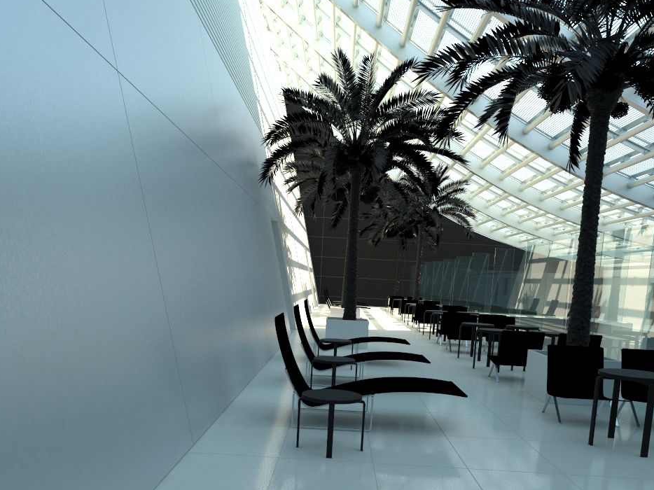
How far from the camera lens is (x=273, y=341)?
40.8ft

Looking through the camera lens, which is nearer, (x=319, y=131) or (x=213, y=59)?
(x=213, y=59)

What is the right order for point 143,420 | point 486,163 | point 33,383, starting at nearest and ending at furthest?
1. point 33,383
2. point 143,420
3. point 486,163

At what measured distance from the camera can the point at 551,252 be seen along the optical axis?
13.9 m

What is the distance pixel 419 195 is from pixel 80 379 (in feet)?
60.7

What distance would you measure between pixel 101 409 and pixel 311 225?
3606 cm

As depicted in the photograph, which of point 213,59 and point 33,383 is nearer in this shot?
point 33,383

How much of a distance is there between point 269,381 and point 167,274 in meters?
3.78

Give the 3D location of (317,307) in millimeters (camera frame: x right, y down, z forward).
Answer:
(-522, 3427, 33634)

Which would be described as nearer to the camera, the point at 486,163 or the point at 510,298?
the point at 510,298

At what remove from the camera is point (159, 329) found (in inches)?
199

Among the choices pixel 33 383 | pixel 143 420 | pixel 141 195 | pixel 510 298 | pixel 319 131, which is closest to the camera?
pixel 33 383

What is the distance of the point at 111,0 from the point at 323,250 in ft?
111

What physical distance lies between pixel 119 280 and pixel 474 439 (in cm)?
384

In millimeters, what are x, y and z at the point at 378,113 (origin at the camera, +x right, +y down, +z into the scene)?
(1180, -2951, 14923)

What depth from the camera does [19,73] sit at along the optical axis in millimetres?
3597

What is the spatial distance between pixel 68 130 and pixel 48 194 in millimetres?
678

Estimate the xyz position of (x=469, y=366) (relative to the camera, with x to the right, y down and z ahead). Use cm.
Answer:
(282, 237, 1187)

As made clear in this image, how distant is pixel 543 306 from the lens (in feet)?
46.0

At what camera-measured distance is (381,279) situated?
129ft

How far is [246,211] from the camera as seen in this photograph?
1214 cm

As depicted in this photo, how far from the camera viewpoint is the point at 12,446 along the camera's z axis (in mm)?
2586

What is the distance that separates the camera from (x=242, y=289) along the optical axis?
9.80 metres
